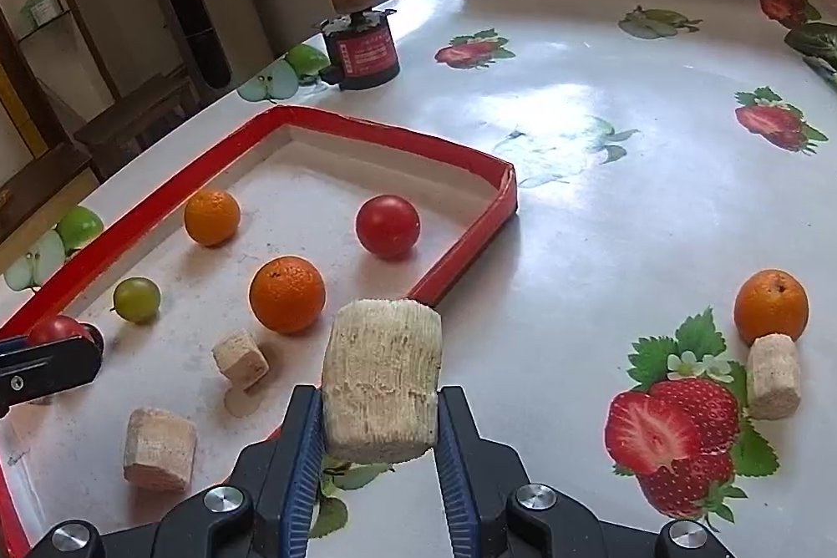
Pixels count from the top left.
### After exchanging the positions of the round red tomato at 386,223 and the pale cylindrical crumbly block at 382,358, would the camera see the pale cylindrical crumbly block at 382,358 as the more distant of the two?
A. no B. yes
B

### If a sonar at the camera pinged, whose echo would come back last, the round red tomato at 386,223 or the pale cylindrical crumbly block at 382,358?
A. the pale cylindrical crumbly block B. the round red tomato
B

